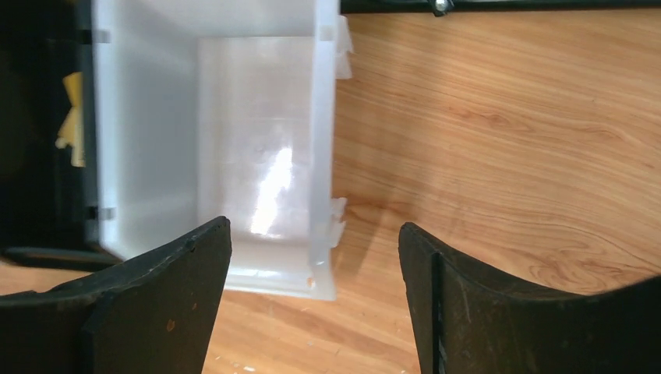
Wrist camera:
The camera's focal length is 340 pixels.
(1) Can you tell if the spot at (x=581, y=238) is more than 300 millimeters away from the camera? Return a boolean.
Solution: False
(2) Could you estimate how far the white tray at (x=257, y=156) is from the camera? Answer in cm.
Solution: 23.6 centimeters
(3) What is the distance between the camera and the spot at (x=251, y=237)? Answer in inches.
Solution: 9.6 inches
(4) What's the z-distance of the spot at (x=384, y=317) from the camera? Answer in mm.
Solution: 235 millimeters
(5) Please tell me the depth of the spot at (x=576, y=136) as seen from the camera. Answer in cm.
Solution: 20.6 centimeters
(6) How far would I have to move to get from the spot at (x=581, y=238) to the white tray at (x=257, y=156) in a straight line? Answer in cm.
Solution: 21.9 centimeters
